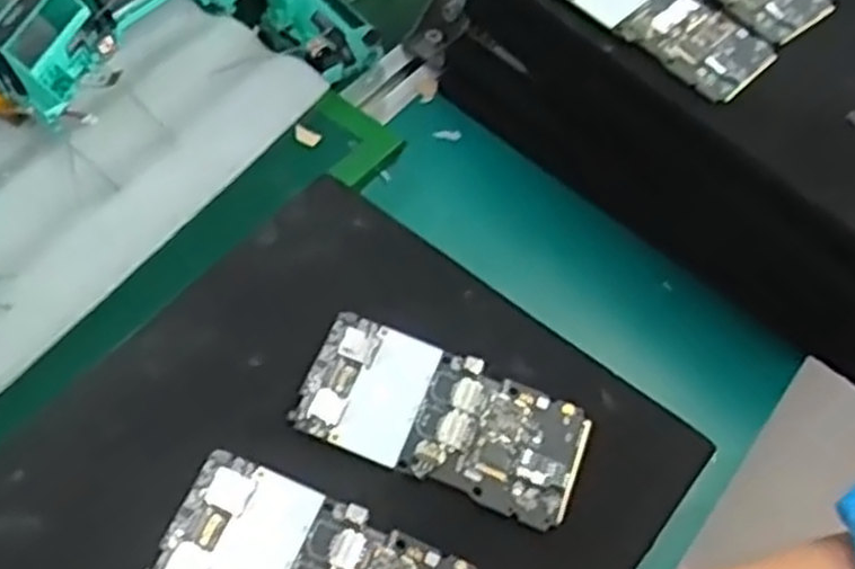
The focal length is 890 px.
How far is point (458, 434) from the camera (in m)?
0.418
